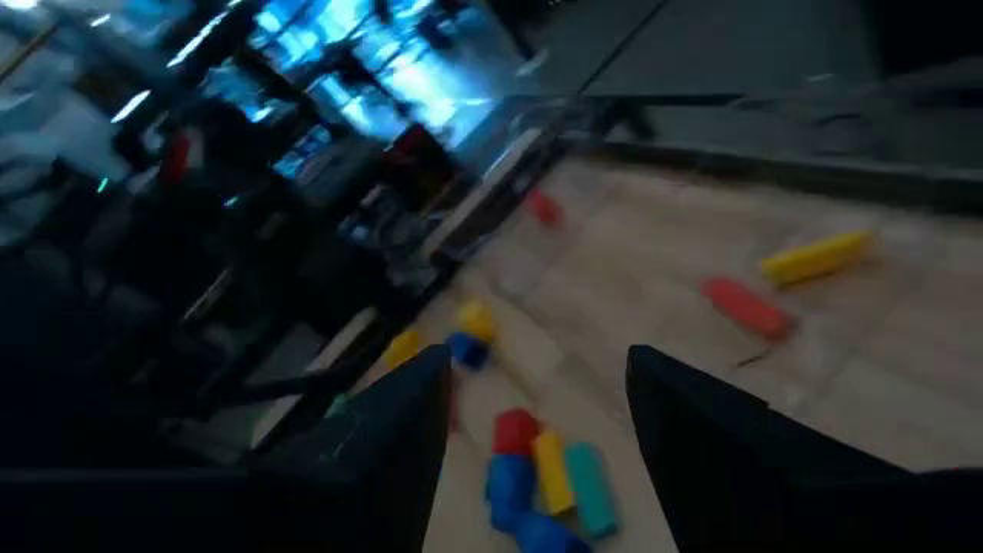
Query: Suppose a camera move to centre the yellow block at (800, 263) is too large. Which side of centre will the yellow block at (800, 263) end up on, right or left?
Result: left
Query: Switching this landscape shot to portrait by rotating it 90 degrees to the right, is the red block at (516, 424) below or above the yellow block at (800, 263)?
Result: above
